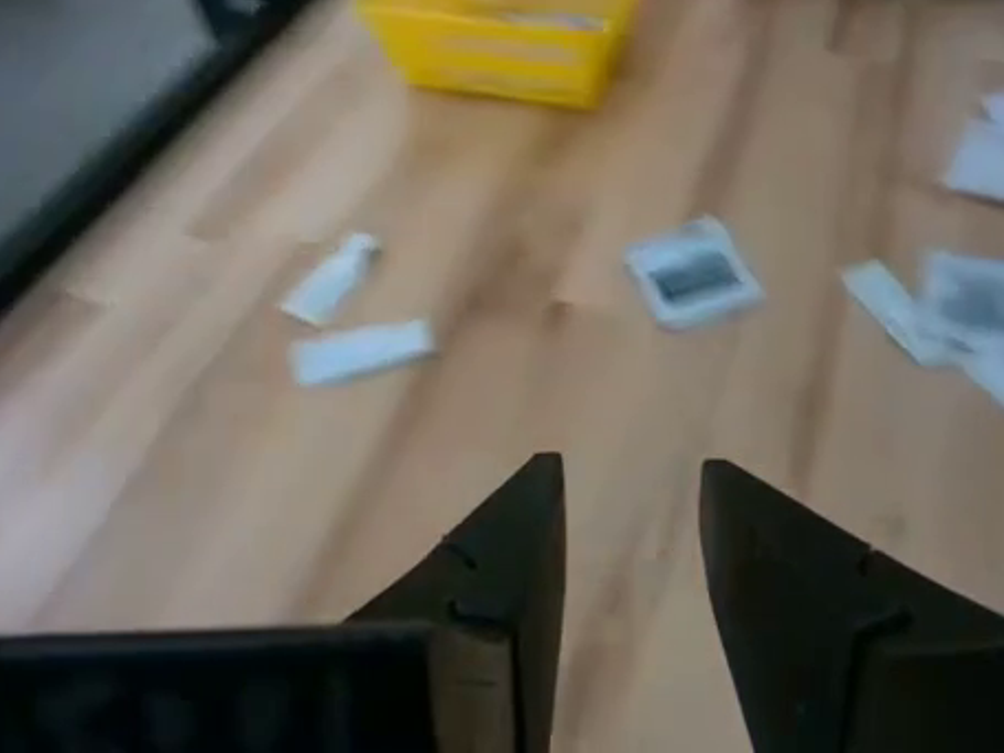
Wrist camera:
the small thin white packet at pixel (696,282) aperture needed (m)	0.051
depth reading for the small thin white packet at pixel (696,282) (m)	0.337
